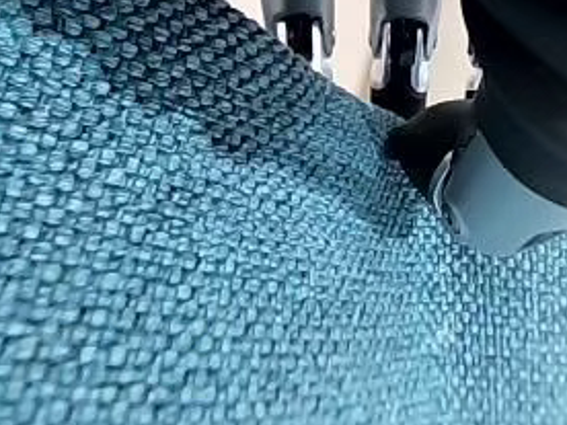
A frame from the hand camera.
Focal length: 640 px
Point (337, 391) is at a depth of 9.4 centimeters.
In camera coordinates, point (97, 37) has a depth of 8.8 centimeters.
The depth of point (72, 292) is 8.0 centimeters.
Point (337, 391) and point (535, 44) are 5.6 centimeters apart.
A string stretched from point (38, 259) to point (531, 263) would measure 7.9 centimeters.
